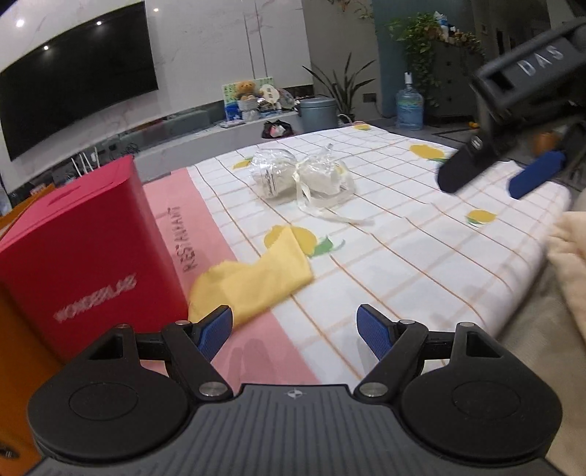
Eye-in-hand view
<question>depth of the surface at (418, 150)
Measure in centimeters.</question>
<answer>Around 46.0 centimeters.</answer>
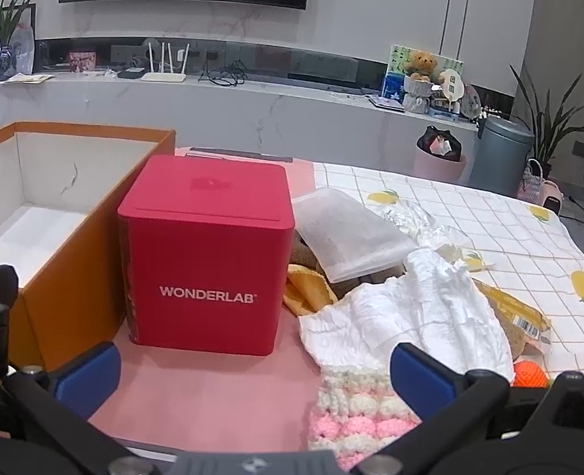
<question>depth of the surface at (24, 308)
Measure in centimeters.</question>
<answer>Around 17.9 centimeters.</answer>
